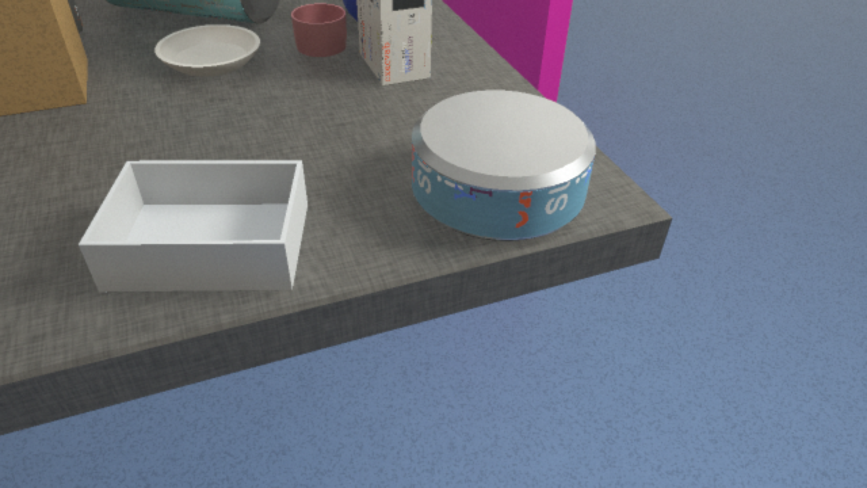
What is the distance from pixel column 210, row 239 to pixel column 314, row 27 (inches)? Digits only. 7.6
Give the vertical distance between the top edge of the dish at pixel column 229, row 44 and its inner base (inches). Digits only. 0.3
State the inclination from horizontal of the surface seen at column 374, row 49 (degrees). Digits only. 90
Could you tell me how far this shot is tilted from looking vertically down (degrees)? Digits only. 50
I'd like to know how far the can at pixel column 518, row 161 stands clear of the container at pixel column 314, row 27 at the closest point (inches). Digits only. 5.4
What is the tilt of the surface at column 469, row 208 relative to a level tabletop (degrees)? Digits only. 90
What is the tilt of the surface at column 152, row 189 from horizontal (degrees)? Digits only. 90
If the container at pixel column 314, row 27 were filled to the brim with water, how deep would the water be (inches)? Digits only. 0.7
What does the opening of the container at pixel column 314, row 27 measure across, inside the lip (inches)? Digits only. 1.3
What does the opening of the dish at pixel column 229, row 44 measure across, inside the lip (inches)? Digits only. 2.3
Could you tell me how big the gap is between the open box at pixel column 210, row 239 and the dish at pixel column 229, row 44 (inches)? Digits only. 4.9
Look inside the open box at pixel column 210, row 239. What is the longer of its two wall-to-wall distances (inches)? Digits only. 2.9
